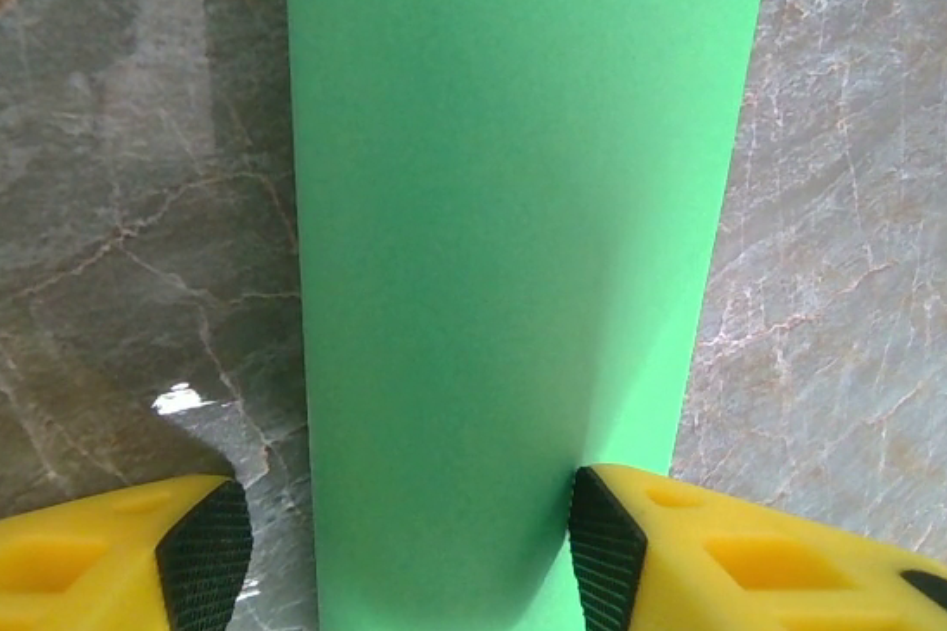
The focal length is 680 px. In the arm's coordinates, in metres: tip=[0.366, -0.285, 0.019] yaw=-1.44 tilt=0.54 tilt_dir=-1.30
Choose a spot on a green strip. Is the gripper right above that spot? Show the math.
Green strip: pixel (521, 172)
Spot straight below the gripper: (399, 493)
Gap right in the image ≈ 0.011 m
Gap up in the image ≈ 0.046 m
Image right, in the arm's axes = (cos(yaw), sin(yaw)) = (cos(-1.44), sin(-1.44)) = (0.130, -0.991)
Image up, in the arm's axes = (-sin(yaw), cos(yaw)) = (0.991, 0.130)
Move = gap right * image right + gap up * image up = 0.011 * (0.130, -0.991) + 0.046 * (0.991, 0.130) = (0.047, -0.005) m
Goal = tip + move = (0.366, -0.285) + (0.047, -0.005) = (0.413, -0.290) m
Distance to move = sqrt(0.047^2 + (-0.005)^2) = 0.047 m
Lined up (within 0.02 m)? 0.047 >= 0.02, so no
